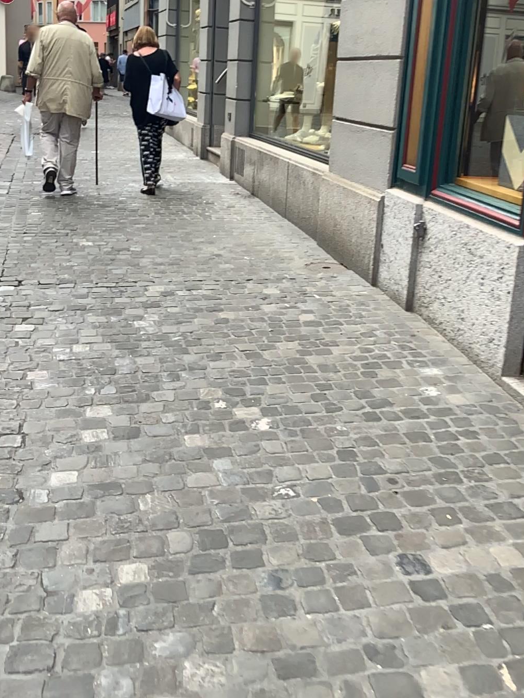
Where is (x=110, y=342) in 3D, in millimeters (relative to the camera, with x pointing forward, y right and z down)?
(3890, -698, -35)

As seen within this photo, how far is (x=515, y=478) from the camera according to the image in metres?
2.77

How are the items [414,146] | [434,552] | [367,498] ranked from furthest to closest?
[414,146] > [367,498] > [434,552]

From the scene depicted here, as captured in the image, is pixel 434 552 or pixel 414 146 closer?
pixel 434 552

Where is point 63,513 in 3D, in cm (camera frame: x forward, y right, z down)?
(248, -57, 47)

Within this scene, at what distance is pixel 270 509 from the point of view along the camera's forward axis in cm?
254

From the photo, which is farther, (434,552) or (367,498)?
(367,498)

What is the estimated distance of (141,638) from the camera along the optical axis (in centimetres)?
199

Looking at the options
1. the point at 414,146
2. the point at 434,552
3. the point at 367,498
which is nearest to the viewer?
the point at 434,552

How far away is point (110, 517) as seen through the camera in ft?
8.10

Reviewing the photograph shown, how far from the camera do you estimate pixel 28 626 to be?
201 centimetres

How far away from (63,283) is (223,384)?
1.70 m

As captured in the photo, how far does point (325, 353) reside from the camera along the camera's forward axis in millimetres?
3855

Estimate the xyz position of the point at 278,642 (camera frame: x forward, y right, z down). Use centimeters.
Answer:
(199, 4, 68)

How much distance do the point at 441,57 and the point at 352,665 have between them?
321 cm

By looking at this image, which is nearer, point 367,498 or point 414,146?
point 367,498

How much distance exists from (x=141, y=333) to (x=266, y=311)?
29.2 inches

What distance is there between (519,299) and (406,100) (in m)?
1.43

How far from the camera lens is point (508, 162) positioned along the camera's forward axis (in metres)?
4.24

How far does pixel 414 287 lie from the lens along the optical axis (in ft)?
14.6

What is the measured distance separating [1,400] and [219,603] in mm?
1470

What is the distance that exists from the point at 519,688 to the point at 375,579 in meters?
0.47

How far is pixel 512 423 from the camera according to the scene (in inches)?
125
